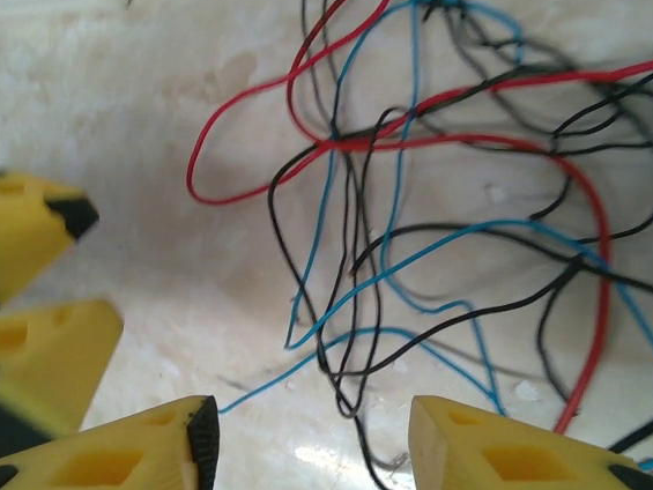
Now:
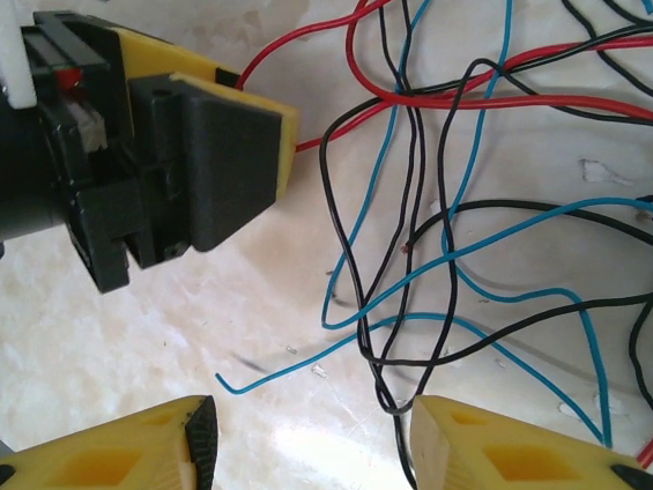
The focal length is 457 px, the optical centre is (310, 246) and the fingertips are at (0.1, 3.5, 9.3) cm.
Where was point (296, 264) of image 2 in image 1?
[264, 293]
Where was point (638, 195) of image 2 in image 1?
[530, 213]
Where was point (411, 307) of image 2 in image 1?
[361, 323]
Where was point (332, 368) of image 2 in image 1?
[301, 382]
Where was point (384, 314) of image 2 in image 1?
[338, 332]
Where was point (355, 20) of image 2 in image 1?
[293, 76]
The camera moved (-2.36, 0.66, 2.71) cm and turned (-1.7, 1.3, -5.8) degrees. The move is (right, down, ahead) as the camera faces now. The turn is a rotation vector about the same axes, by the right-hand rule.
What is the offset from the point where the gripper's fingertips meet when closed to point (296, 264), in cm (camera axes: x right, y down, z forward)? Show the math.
Match in image 1: (264, 293)
Lens distortion: small
Corrected for the turn = (264, 293) rotated by (1.7, -1.3, 5.8) degrees = (250, 274)
Shift in x = 250 - 296 = -46 px
Pixels from centre = 250 - 310 = -60 px
Depth = (focal length * move right - pixels from centre * move ahead) / shift = (457 * (-2.36) - (-60) * 2.71) / (-46) = (-1078.52 - (-162.6)) / (-46) = -915.92 / (-46) = 19.9 cm
Right of the camera = (x - centre x) * depth / focal length = (296 - 310) * 19.9 / 457 = -0.6 cm
Down from the camera = (y - centre y) * depth / focal length = (264 - 246) * 19.9 / 457 = 0.8 cm
From the fingertips = (right, down, depth) - fingertips = (-0.6, 0.8, 19.9) - (0.1, 3.5, 9.3) = (-0.7, -2.7, 10.6) cm
Would closing now pinch that exact spot? no
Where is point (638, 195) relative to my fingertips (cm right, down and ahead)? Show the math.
Match in image 1: (530, 213)
Lens distortion: small
Corrected for the turn = (530, 213) rotated by (1.7, -1.3, 5.8) degrees = (521, 221)
Shift in x = 521 - 638 = -117 px
Pixels from centre = 521 - 310 = 211 px
Depth = (focal length * move right - pixels from centre * move ahead) / shift = (457 * (-2.36) - 211 * 2.71) / (-117) = (-1078.52 - 571.81) / (-117) = -1650.33 / (-117) = 14.1 cm
Right of the camera: about 10.3 cm
Down from the camera: about -1.6 cm
From the fingertips = (right, down, depth) - fingertips = (10.3, -1.6, 14.1) - (0.1, 3.5, 9.3) = (10.2, -5.1, 4.8) cm
Would closing now pinch that exact spot? no
